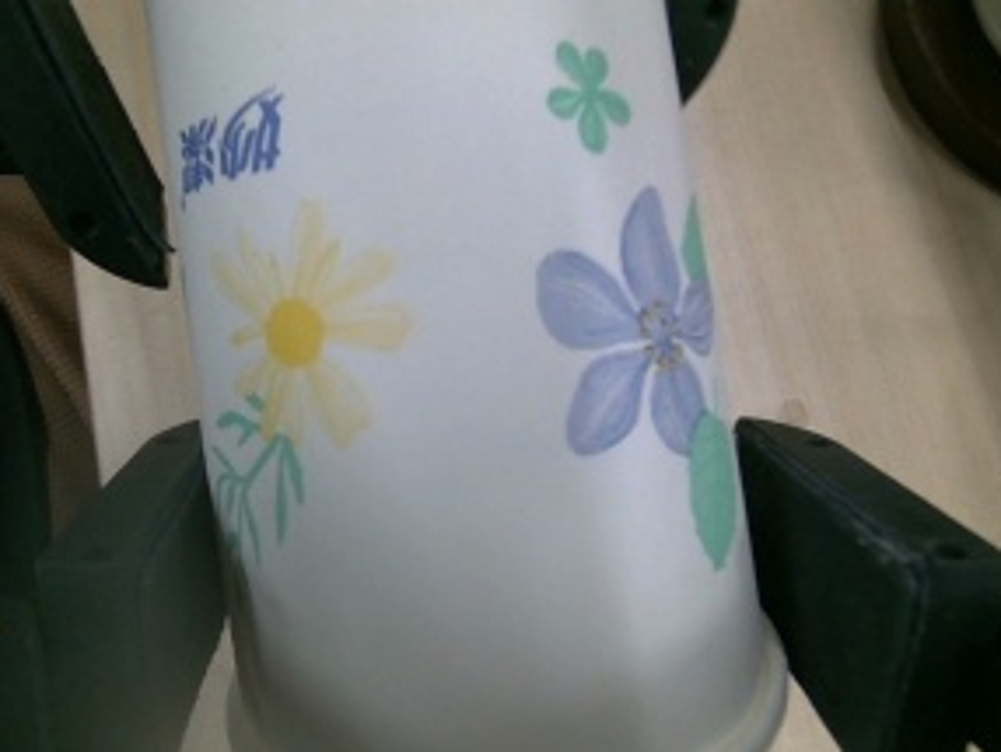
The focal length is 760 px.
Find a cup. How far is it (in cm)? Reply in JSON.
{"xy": [509, 659], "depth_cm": 5.7}
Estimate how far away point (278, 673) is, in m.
0.07
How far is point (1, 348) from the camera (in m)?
0.26
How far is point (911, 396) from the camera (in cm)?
15.6
